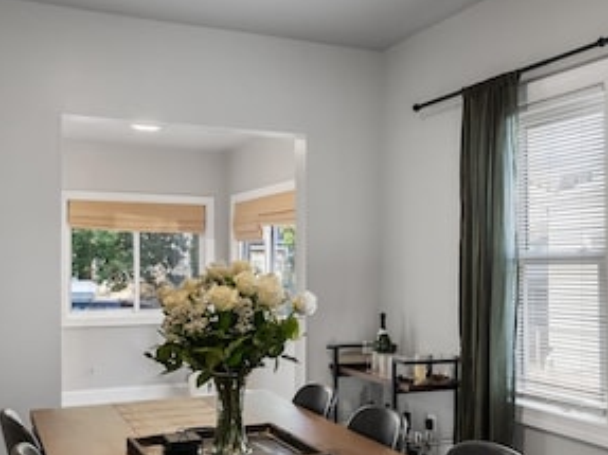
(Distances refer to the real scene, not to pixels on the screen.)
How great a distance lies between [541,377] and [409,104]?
1.87m

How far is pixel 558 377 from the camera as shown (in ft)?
11.2

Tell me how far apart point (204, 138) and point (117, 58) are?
9.56 feet

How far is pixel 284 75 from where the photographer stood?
4683mm

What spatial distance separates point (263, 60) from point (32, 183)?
1.48m

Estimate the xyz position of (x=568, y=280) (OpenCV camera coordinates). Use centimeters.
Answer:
(119, 24, 335)

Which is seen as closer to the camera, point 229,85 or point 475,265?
point 475,265

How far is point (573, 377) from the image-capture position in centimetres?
332

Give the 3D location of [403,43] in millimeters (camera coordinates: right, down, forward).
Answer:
(611, -1115, 4700)

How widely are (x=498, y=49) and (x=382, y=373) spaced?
1.83 meters

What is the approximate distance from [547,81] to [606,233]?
2.56 ft

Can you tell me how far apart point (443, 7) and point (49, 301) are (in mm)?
2580

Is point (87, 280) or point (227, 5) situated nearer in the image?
point (227, 5)

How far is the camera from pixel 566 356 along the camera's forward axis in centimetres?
336

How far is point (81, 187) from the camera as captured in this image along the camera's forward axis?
295 inches

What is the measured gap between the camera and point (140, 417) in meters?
2.93

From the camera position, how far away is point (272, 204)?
6.84 meters

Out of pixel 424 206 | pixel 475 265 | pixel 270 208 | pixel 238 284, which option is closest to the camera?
pixel 238 284

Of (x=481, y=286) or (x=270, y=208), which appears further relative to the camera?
(x=270, y=208)

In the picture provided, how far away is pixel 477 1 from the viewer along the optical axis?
395 cm

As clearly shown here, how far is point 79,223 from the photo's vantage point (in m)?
7.48

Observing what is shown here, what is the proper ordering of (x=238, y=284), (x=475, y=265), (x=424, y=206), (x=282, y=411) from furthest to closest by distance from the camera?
(x=424, y=206) → (x=475, y=265) → (x=282, y=411) → (x=238, y=284)

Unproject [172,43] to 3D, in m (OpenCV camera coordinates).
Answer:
(-0.73, -1.02, 4.43)
